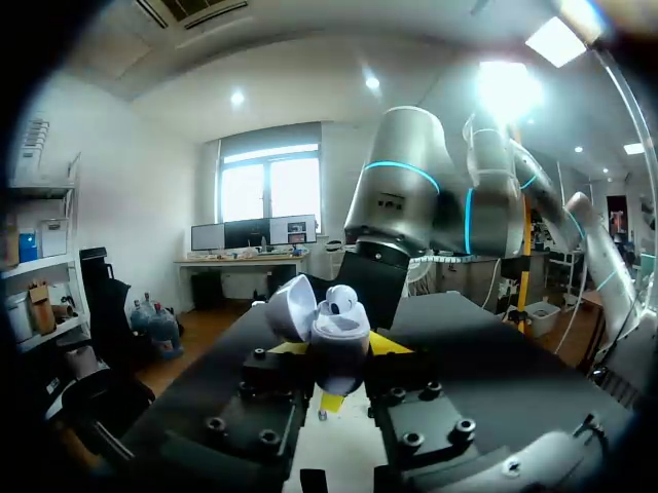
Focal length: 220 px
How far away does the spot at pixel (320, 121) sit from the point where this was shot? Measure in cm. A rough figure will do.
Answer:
268 centimetres
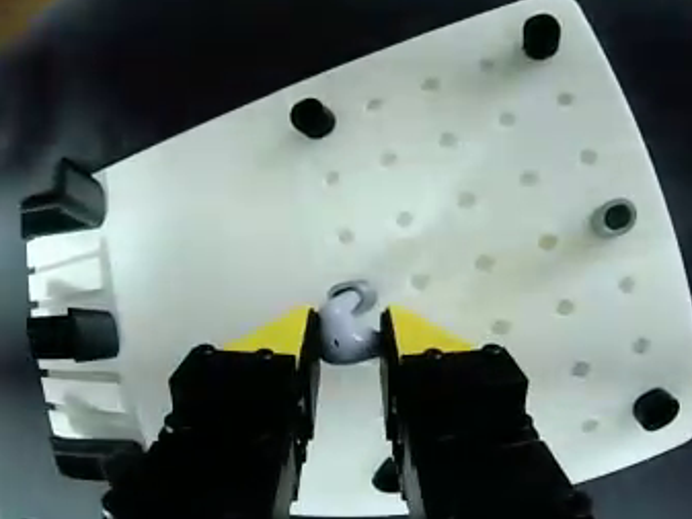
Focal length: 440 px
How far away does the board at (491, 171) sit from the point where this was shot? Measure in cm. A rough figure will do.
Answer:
12 centimetres
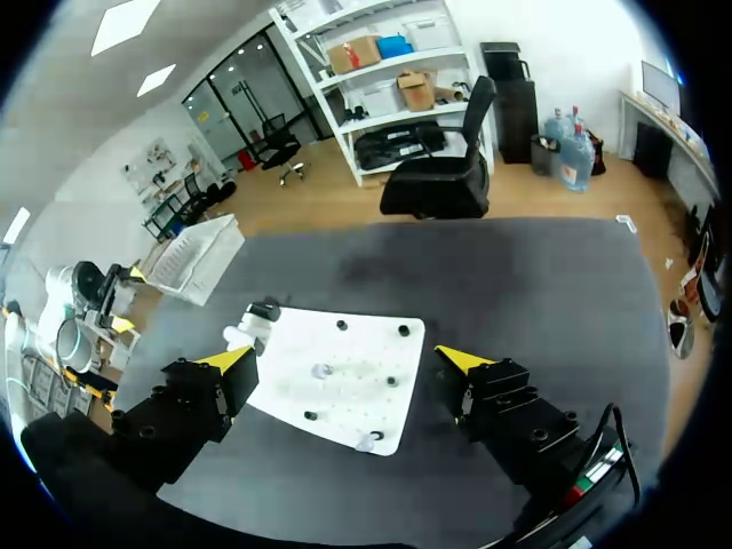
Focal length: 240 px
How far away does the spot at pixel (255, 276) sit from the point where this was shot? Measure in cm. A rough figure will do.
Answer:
47 centimetres
